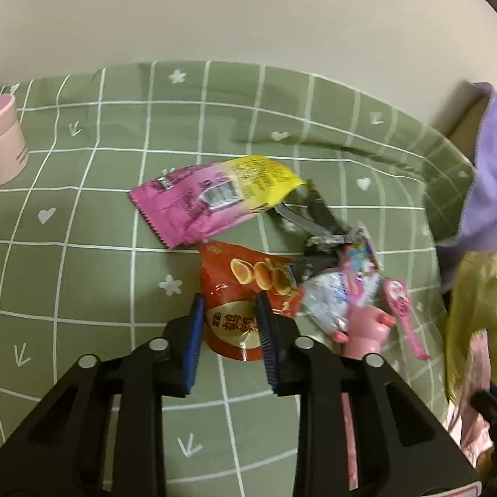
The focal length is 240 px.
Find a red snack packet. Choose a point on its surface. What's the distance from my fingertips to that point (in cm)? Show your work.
Where the fingertips would meet: at (227, 305), depth ≈ 13.1 cm
Red snack packet: at (242, 291), depth ≈ 11.8 cm
Forward = object depth − fingertip depth = 11.8 − 13.1 = -1.3 cm
Right of the fingertips ≈ 0.8 cm
Down from the fingertips ≈ -1.1 cm
Total distance = √(forward² + right² + down²) = √((-1.3)² + 0.8² + (-1.1)²) = 1.9 cm
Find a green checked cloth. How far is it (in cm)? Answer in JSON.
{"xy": [77, 267], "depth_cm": 12.3}
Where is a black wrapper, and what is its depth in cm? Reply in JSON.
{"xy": [319, 217], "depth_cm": 18.4}
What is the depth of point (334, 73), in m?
0.17
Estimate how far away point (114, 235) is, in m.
0.14
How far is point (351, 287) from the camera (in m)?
0.16
